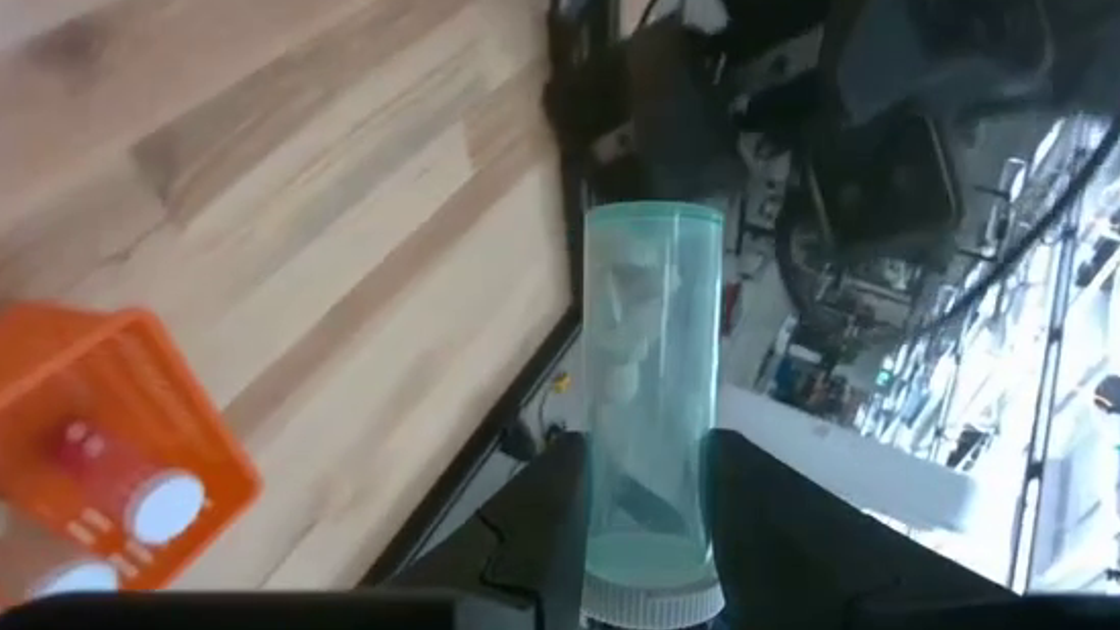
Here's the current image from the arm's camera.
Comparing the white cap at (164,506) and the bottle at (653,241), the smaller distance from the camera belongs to the bottle.
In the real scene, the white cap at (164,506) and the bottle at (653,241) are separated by 9 inches, point to point.
